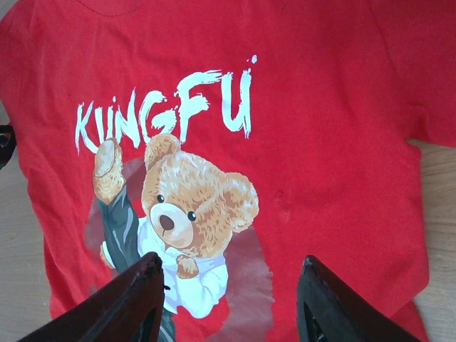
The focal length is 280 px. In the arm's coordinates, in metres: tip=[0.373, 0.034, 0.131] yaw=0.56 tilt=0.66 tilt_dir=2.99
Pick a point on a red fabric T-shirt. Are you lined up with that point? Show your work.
Red fabric T-shirt: at (293, 102)
Where the gripper would land if lowered vertically: (317, 204)
Offset right in the picture ≈ -0.017 m
Offset up in the picture ≈ 0.072 m
Picture right, in the arm's axes = (cos(yaw), sin(yaw)) = (cos(0.56), sin(0.56)) = (0.847, 0.531)
Picture up, in the arm's axes = (-sin(yaw), cos(yaw)) = (-0.531, 0.847)
Move = offset right · picture right + offset up · picture up = -0.017 · (0.847, 0.531) + 0.072 · (-0.531, 0.847) = (-0.053, 0.052) m
New position = tip + move = (0.373, 0.034) + (-0.053, 0.052) = (0.320, 0.086) m
Length of the move = √((-0.053)² + 0.052²) = 0.074 m
Lined up (within 0.02 m)? 0.074 ≥ 0.02, so no
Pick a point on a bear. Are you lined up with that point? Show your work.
Bear: at (197, 204)
Where the gripper would land if lowered vertically: (317, 204)
Offset right in the picture ≈ -0.109 m
Offset up in the picture ≈ -0.010 m
Picture right, in the arm's axes = (cos(yaw), sin(yaw)) = (cos(0.56), sin(0.56)) = (0.847, 0.531)
Picture up, in the arm's axes = (-sin(yaw), cos(yaw)) = (-0.531, 0.847)
Move = offset right · picture right + offset up · picture up = -0.109 · (0.847, 0.531) + (-0.010) · (-0.531, 0.847) = (-0.087, -0.066) m
New position = tip + move = (0.373, 0.034) + (-0.087, -0.066) = (0.286, -0.032) m
Length of the move = √((-0.087)² + (-0.066)²) = 0.109 m
Lined up (within 0.02 m)? 0.109 ≥ 0.02, so no
